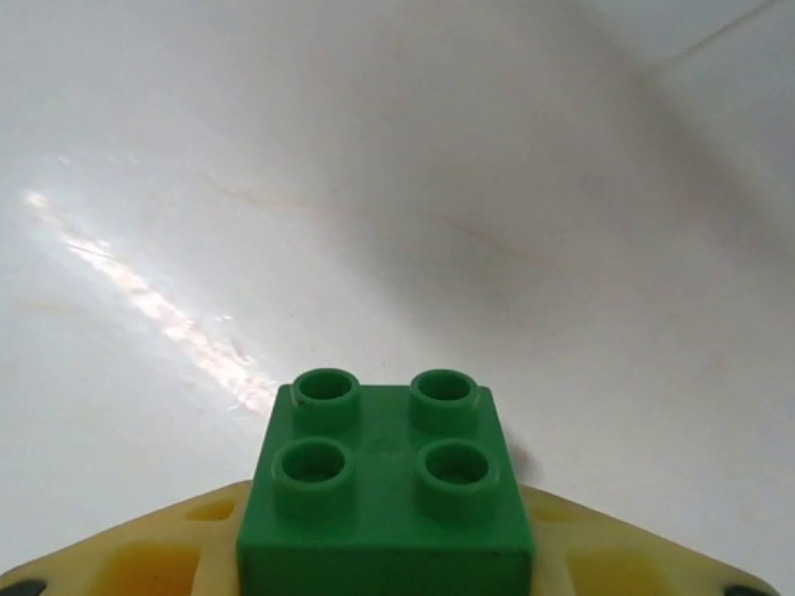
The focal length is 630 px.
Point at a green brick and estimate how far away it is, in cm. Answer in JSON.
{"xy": [386, 539], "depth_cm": 6.5}
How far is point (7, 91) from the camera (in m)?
0.13
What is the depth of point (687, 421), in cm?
15.5
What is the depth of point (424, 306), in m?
0.15
